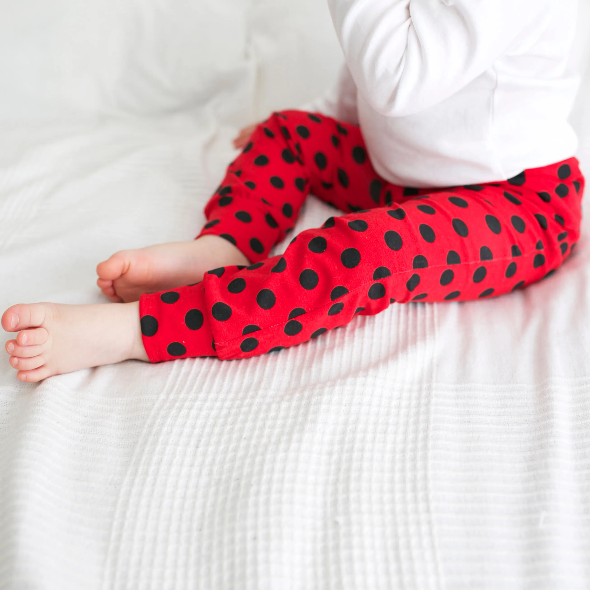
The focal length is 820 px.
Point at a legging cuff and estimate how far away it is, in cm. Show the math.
Position in the image: (176, 324)
Edges: (150, 293), (201, 355)
Size in pixels = √((201 − 150)² + (355 − 293)²) = 80 px
Real size ≈ 6.5 cm
Depth = focal length × real size / size in pixels = 820 × 6.5 / 80 = 66.6 cm
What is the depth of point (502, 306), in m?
0.740
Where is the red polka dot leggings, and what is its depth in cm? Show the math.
Position in the image: (352, 242)
Edges: (143, 298), (579, 199)
Size in pixels = √((579 − 143)² + (298 − 199)²) = 447 px
Real size ≈ 38.6 cm
Depth = focal length × real size / size in pixels = 820 × 38.6 / 447 = 70.8 cm
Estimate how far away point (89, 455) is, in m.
0.592
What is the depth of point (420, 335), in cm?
68.4
